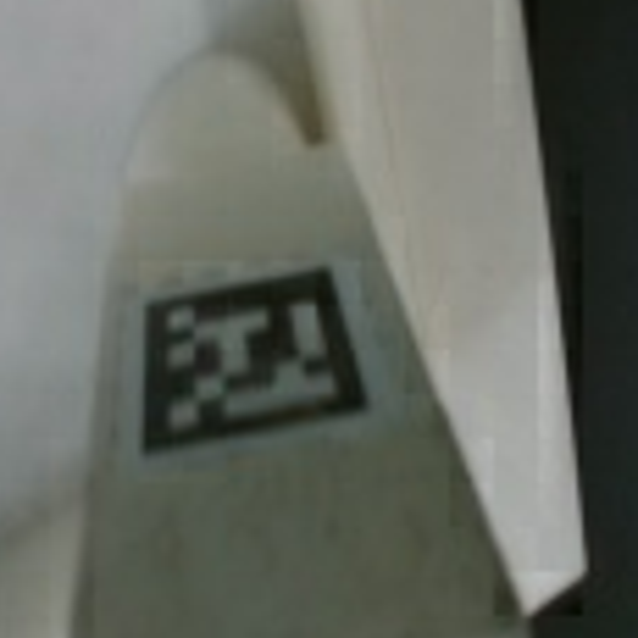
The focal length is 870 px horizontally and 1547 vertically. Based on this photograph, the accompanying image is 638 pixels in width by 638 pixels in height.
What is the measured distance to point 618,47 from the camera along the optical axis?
6.27 inches

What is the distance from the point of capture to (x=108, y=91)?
128 mm

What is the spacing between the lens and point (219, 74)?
0.127 metres

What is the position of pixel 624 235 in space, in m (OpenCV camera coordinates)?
(0.054, -0.008, 0.164)

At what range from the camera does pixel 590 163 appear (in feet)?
0.528

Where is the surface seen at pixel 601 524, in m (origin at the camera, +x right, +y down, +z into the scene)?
(0.052, 0.021, 0.170)

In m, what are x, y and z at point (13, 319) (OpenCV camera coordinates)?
(-0.047, 0.000, 0.131)

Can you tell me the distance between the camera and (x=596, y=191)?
0.162 m

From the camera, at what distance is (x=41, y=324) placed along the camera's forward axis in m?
0.131

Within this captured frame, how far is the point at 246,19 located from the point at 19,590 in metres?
0.061

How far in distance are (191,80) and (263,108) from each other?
11 millimetres

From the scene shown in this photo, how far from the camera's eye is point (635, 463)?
0.555ft

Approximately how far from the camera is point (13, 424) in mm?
133

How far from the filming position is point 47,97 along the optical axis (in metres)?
0.126
